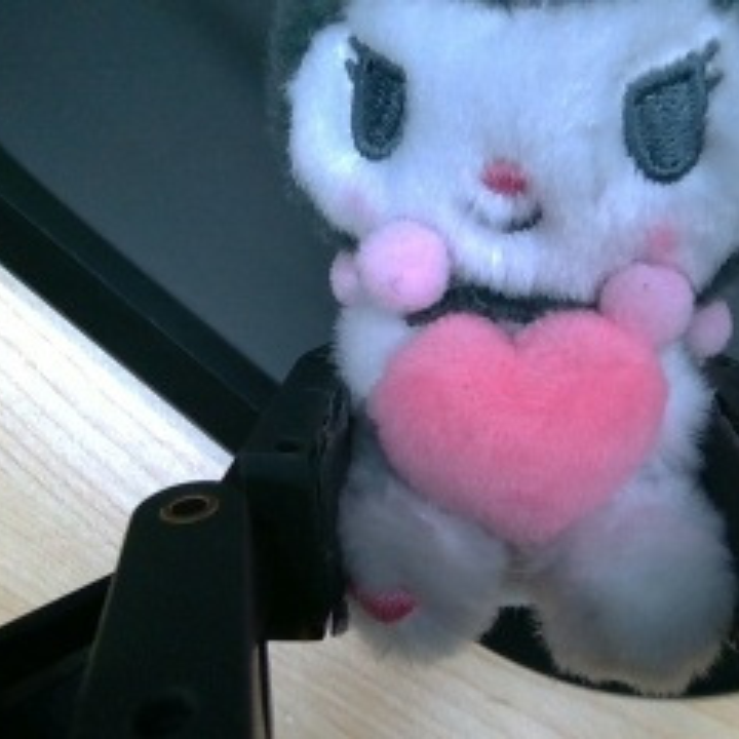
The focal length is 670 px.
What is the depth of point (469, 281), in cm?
6.7
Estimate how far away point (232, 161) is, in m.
0.156
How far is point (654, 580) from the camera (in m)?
0.062
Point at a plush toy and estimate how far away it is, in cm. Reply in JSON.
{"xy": [565, 152], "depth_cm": 6.1}
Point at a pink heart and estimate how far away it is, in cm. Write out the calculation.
Position in the image: (515, 417)
Edge pixels: (412, 345), (628, 475)
Apparent size = √((628 - 412)² + (475 - 345)²) = 252 px
Real size ≈ 2.4 cm
Depth = focal length × real size / apparent size = 670 × 2.4 / 252 = 6.4 cm
